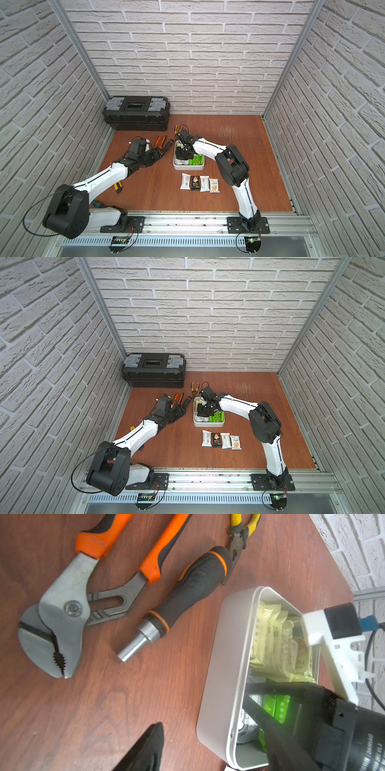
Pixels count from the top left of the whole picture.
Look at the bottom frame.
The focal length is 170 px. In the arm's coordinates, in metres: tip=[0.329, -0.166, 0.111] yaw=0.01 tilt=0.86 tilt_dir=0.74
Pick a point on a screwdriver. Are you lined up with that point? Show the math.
Screwdriver: pixel (186, 596)
Going straight down, the gripper lands at: (151, 688)
Gap right in the picture ≈ 0.023 m
Gap up in the picture ≈ 0.084 m
Picture right, in the arm's axes = (cos(yaw), sin(yaw)) = (cos(0.01), sin(0.01)) = (1.000, 0.010)
Picture up, in the arm's axes = (-sin(yaw), cos(yaw)) = (-0.010, 1.000)
Move = gap right × picture right + gap up × picture up = 0.023 × (1.000, 0.010) + 0.084 × (-0.010, 1.000) = (0.022, 0.084) m
Target = tip + move = (0.329, -0.166) + (0.022, 0.084) = (0.351, -0.082) m
Distance to move = √(0.022² + 0.084²) = 0.087 m
Lined up (within 0.02 m)? 0.087 ≥ 0.02, so no
